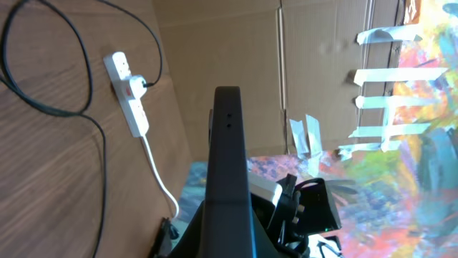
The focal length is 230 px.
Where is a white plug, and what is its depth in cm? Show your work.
Position in the image: (127, 83)
Opposite edges: (117, 52), (147, 130)
Size in the image = √((147 - 117)² + (130 - 52)²) = 84 px
True size ≈ 20.3 cm
Distance = focal length × true size / size in the image = 230 × 20.3 / 84 = 55.6 cm
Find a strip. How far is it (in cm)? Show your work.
Position in the image: (411, 128)
Opposite edges: (352, 132), (426, 128)
Size in the image = √((426 - 352)² + (132 - 128)²) = 74 px
True size ≈ 31.2 cm
Distance = focal length × true size / size in the image = 230 × 31.2 / 74 = 97.0 cm
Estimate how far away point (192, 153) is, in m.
1.092
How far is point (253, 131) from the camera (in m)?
1.035
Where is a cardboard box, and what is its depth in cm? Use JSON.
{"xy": [273, 46], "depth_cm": 87.8}
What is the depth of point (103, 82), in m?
0.498
